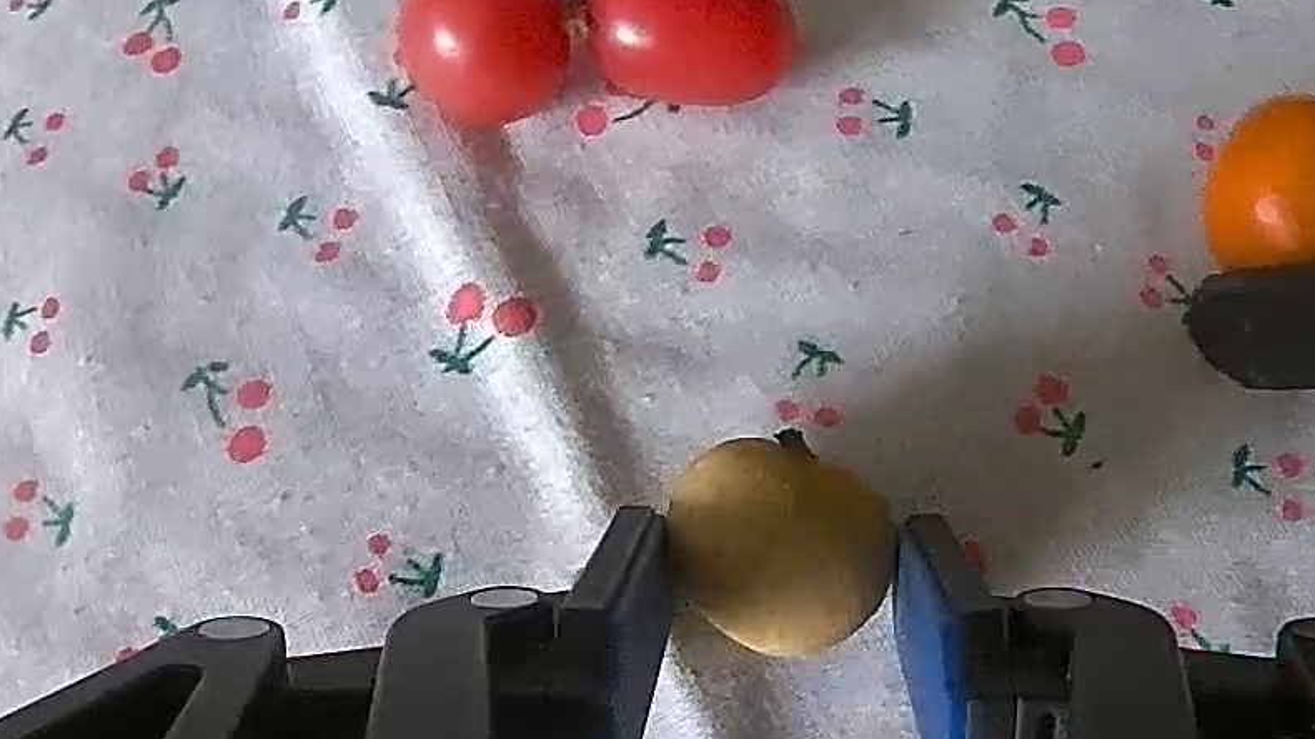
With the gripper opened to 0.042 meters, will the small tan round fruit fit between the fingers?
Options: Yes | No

Yes

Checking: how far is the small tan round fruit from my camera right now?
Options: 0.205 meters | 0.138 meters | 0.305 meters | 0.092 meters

0.138 meters

